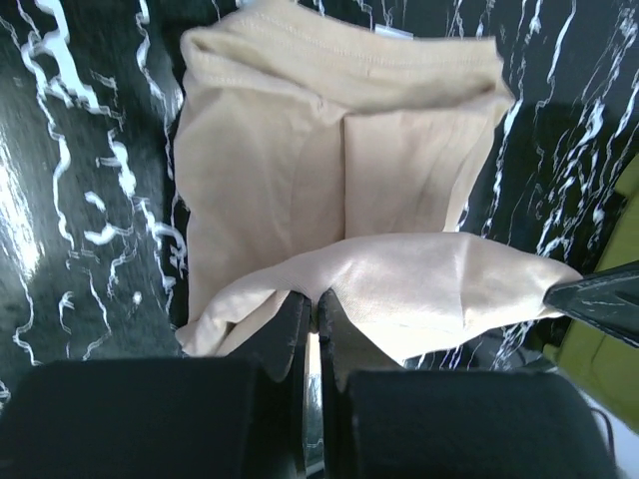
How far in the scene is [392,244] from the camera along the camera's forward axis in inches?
7.76

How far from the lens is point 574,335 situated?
1.709 feet

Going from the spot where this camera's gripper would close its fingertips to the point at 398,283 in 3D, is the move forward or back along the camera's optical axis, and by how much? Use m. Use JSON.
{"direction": "forward", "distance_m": 0.041}

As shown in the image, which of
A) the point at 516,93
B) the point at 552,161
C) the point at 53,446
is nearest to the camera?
the point at 53,446

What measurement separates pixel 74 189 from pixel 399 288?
6.95 inches

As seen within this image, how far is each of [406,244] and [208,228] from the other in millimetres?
119

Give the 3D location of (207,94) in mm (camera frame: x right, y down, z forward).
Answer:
(-60, -79, 206)

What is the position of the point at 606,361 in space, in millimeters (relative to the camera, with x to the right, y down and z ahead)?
(356, 148, 479)

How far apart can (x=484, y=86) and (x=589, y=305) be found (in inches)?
6.50

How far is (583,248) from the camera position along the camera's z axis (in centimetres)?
49.3

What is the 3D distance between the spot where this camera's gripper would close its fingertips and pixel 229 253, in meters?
0.113

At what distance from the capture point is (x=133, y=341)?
0.259 metres

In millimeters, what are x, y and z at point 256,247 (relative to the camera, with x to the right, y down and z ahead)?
(-42, 3, 253)

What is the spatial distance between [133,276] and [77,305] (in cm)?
3.5

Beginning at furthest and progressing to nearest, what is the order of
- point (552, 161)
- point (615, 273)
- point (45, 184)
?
point (552, 161) > point (615, 273) > point (45, 184)

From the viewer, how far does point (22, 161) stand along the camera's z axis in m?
0.188

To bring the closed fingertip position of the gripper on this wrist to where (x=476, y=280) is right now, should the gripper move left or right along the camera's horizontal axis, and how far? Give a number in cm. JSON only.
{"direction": "right", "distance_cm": 9.1}

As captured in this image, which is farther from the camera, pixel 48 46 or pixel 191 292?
pixel 191 292

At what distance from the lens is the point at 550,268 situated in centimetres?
23.7

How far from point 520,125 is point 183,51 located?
0.283 m

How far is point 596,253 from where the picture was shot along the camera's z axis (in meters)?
0.514

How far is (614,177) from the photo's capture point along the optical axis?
44.9cm

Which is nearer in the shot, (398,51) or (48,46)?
(48,46)

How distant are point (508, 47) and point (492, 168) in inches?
3.85

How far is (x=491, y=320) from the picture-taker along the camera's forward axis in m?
0.225

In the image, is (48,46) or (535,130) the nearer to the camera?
(48,46)

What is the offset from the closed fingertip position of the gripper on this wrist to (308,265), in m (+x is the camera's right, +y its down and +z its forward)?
(-0.003, -0.010, 0.007)
